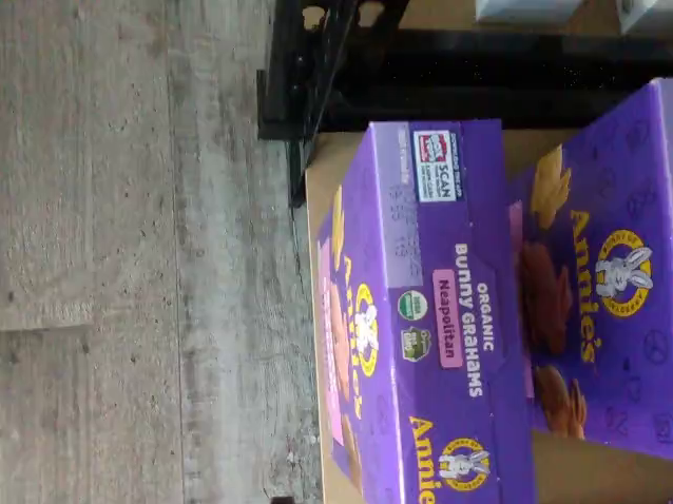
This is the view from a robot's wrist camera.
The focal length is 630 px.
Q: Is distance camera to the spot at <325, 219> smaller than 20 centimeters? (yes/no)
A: No
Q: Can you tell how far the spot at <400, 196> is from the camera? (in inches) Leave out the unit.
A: 8.2
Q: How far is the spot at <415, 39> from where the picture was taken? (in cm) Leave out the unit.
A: 37.8
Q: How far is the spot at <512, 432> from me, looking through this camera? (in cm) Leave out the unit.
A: 20.0
